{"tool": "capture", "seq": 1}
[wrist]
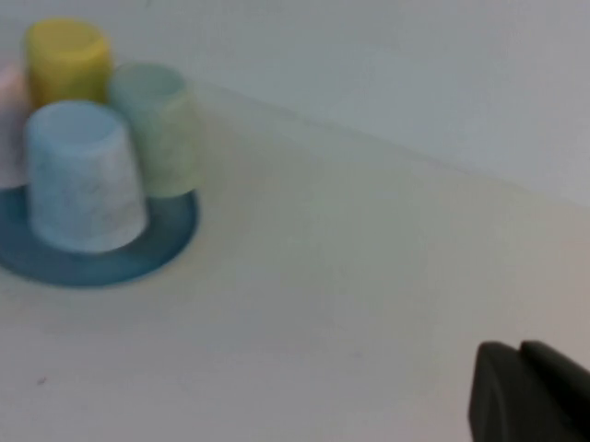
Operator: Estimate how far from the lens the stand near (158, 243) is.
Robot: 46.8 centimetres
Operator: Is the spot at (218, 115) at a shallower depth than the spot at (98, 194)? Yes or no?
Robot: No
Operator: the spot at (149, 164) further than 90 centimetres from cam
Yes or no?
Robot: No
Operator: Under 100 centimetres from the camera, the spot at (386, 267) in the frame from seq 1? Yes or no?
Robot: Yes
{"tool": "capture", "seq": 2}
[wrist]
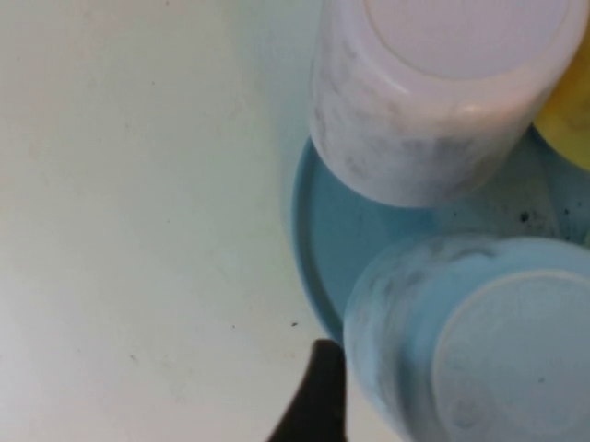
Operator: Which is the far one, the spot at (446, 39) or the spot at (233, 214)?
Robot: The spot at (233, 214)
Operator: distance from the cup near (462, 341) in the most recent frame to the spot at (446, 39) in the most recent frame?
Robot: 7.3 centimetres
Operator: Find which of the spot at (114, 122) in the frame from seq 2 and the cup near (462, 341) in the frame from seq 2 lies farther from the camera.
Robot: The spot at (114, 122) in the frame from seq 2
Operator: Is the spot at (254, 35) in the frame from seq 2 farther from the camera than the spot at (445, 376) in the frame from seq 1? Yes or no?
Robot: No
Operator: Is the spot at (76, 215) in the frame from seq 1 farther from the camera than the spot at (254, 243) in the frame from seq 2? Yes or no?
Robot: Yes
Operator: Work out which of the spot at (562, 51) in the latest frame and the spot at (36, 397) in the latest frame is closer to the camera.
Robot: The spot at (562, 51) in the latest frame
